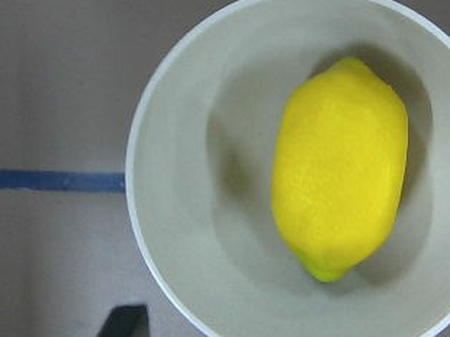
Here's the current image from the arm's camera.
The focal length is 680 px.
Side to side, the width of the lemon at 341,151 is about 2 inches.
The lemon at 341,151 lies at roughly 11 inches from the camera.
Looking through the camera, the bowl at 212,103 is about 12 inches away.
